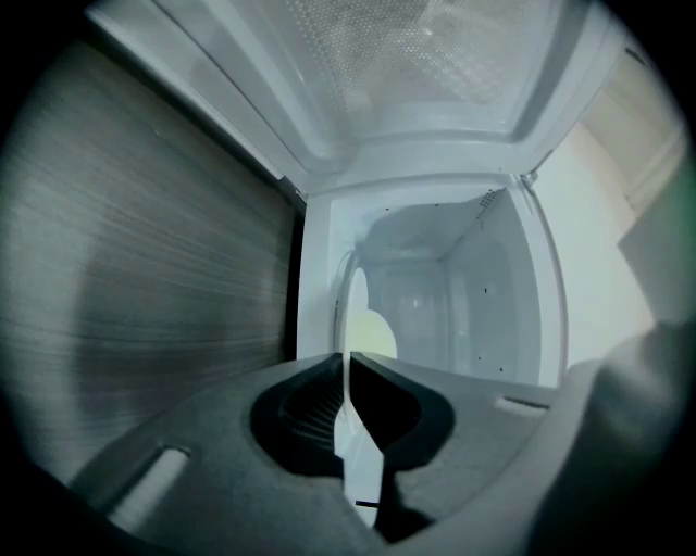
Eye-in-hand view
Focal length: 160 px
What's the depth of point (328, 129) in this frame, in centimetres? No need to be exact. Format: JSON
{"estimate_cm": 9}
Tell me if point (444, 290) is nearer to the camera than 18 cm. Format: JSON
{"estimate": false}
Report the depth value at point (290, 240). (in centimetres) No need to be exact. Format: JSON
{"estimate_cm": 16}
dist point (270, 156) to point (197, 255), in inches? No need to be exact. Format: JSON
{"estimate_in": 4}
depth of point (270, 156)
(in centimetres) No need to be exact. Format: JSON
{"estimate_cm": 10}
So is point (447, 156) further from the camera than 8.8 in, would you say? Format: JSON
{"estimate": false}
